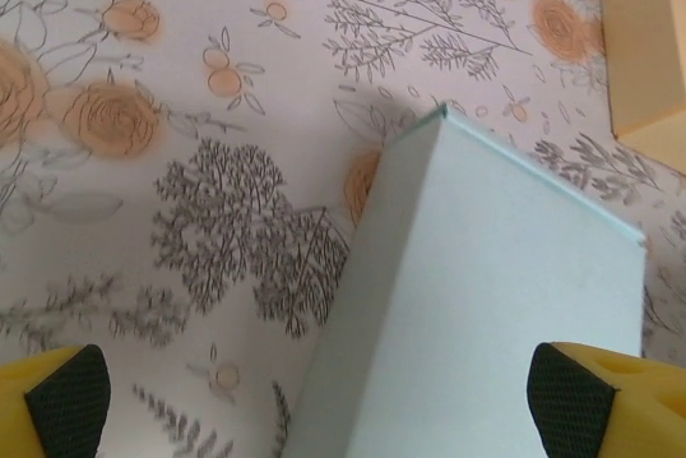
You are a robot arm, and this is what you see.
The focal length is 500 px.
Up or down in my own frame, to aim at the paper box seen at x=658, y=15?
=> Move the hand up.
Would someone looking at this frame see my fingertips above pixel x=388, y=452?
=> Yes.
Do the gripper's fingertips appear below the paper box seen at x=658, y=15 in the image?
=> Yes.
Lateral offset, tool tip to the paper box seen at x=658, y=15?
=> Maybe 191 mm to the right.
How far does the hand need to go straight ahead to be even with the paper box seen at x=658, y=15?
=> Approx. 218 mm.
